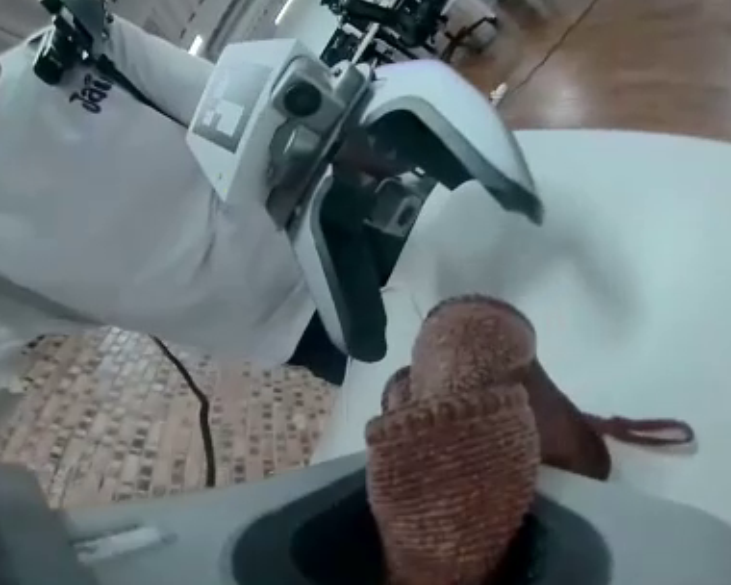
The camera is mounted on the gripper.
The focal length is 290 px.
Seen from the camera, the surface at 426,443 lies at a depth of 6.0 centimeters.
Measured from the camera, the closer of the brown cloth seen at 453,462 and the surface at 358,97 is the brown cloth seen at 453,462.
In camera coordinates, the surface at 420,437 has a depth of 6.1 centimeters.
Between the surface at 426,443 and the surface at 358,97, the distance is 15.9 centimeters.
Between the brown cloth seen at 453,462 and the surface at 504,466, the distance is 1.3 centimeters.
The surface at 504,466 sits 5.7 centimeters from the camera.
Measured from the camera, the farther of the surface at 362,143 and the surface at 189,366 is the surface at 189,366.
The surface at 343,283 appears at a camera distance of 15.3 centimeters.
